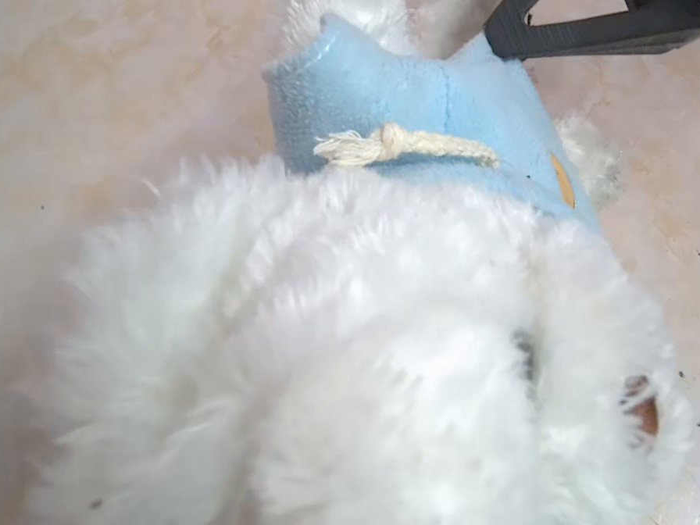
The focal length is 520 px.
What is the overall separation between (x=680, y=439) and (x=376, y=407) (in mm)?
72

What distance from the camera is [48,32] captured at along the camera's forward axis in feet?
1.42

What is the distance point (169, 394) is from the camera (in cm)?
9.1

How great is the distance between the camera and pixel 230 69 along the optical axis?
40.3cm

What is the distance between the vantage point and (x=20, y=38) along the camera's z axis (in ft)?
1.40

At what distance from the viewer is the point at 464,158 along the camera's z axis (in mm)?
149

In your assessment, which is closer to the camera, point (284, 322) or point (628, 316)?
point (284, 322)

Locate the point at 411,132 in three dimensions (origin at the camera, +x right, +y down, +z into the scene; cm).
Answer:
(1.9, -3.5, 14.9)

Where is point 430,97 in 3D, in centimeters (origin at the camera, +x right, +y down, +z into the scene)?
(2.5, -4.6, 15.3)

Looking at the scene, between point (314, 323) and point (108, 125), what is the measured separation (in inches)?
13.59

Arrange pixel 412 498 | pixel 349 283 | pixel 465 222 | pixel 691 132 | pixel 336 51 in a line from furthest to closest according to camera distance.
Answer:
pixel 691 132 → pixel 336 51 → pixel 465 222 → pixel 349 283 → pixel 412 498

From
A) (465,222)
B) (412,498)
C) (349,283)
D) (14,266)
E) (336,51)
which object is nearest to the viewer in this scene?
(412,498)

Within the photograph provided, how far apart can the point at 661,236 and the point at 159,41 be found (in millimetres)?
386

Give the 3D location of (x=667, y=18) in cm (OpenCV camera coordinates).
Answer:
(11.5, -8.3, 17.1)

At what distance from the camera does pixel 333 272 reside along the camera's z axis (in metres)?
0.09

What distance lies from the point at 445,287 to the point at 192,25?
40.7 centimetres

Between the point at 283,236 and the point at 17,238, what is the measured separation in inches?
11.58

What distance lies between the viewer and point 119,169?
0.36m

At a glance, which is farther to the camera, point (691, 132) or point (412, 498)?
point (691, 132)

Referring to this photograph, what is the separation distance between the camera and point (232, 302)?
0.09 meters

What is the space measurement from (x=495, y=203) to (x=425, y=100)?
46mm

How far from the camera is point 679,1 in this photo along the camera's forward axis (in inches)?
6.64

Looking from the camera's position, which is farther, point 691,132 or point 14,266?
point 691,132
